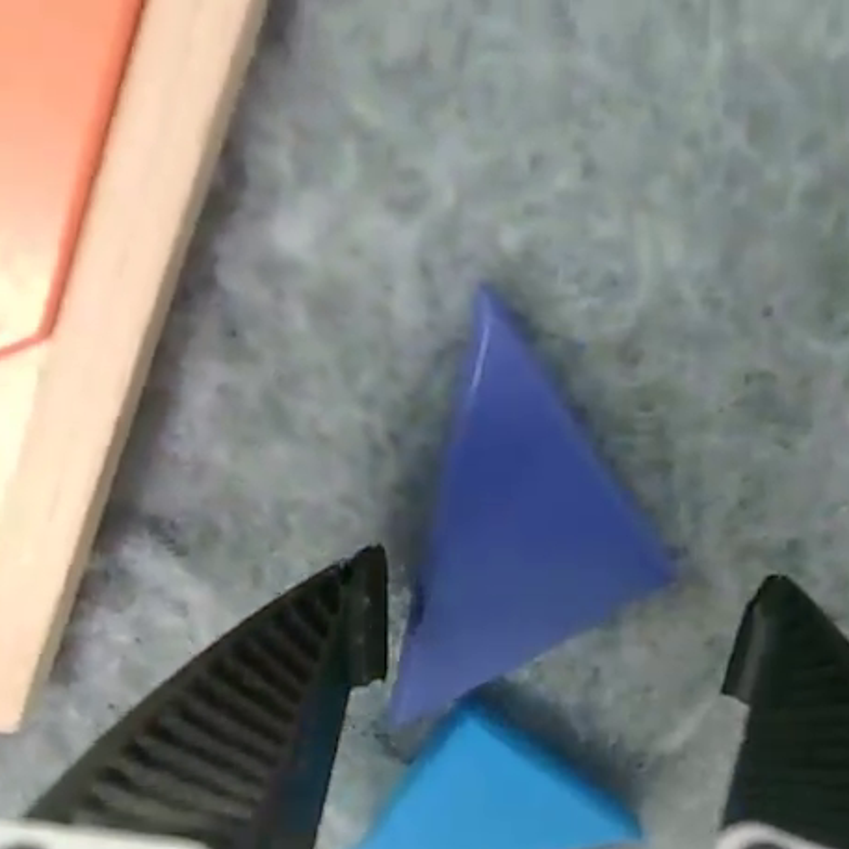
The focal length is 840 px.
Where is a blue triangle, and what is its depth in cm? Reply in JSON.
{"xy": [543, 547], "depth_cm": 11.2}
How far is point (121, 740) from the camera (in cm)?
8.6
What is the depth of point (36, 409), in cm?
10.3
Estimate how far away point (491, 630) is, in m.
0.117
